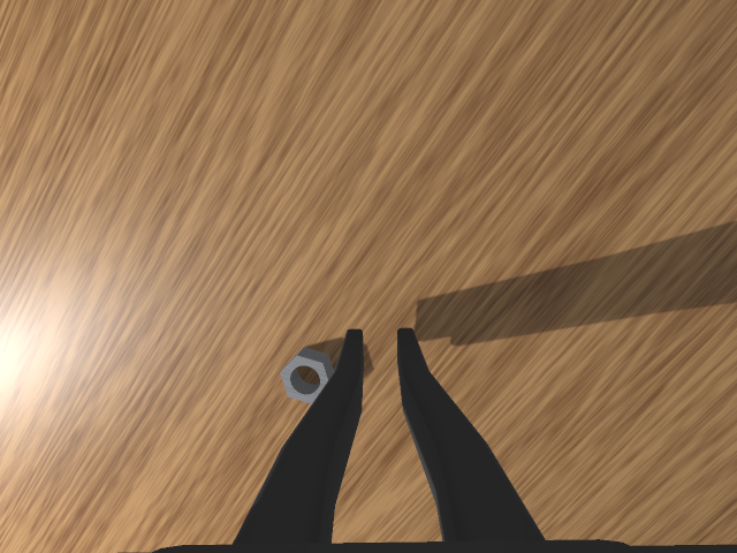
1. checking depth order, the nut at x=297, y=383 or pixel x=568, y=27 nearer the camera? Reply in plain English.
Measured from the camera, the closer of the nut at x=297, y=383 and pixel x=568, y=27 is pixel x=568, y=27.
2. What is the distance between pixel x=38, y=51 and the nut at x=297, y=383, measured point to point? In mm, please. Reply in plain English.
The distance from pixel x=38, y=51 to the nut at x=297, y=383 is 145mm.
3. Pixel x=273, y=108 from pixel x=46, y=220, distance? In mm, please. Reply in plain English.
The vector from pixel x=273, y=108 to pixel x=46, y=220 has a length of 97mm.
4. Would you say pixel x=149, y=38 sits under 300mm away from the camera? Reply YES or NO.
YES
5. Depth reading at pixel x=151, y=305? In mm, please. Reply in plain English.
The depth of pixel x=151, y=305 is 178mm.
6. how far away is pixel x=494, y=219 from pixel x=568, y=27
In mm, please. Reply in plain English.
Taking depth into account, pixel x=568, y=27 and pixel x=494, y=219 are 58mm apart.
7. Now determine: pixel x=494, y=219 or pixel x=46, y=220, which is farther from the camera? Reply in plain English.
Of pixel x=494, y=219 and pixel x=46, y=220, the one with the larger depth is pixel x=46, y=220.
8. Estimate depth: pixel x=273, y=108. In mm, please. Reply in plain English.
The distance from the camera to pixel x=273, y=108 is 156mm.
